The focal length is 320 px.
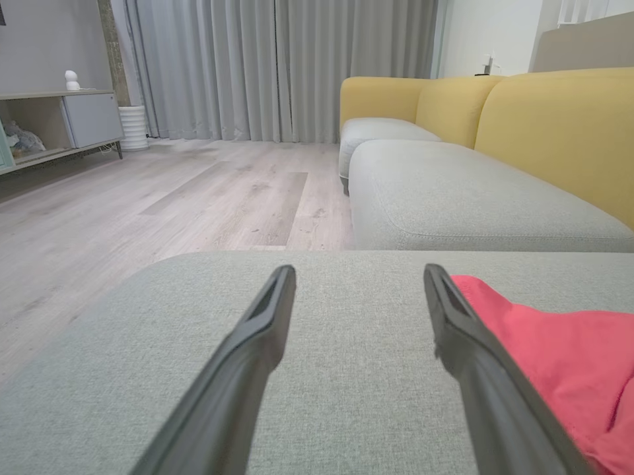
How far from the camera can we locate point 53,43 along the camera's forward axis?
2.449m

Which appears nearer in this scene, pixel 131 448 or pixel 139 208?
pixel 131 448

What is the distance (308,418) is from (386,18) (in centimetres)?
380.9

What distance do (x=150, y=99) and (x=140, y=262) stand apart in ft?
9.854

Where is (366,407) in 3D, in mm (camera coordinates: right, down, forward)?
(33, 116, 212)

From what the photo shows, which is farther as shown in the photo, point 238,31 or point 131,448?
point 238,31

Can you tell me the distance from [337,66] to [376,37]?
481mm

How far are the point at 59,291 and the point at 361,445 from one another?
3.858 ft

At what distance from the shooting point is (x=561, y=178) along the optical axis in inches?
35.25

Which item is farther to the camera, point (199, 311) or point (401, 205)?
point (401, 205)

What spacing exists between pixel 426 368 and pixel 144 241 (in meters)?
1.357

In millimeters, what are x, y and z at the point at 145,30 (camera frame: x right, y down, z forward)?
(-1634, -1988, 3313)

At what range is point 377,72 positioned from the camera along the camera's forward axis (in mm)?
3372

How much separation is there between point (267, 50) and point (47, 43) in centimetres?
173.2

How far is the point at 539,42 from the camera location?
1.498m

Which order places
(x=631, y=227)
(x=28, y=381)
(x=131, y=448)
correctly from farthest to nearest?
(x=631, y=227) > (x=28, y=381) > (x=131, y=448)

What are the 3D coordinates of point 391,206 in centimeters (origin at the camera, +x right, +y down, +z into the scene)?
(16.9, -7.2, 72.1)

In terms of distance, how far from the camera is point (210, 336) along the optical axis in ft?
0.955

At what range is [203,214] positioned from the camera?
163.1cm

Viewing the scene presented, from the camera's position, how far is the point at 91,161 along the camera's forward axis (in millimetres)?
2636

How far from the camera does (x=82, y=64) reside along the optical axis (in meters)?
2.720

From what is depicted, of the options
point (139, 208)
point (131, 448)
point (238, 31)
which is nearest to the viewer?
point (131, 448)

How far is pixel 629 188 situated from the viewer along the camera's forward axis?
0.661 metres
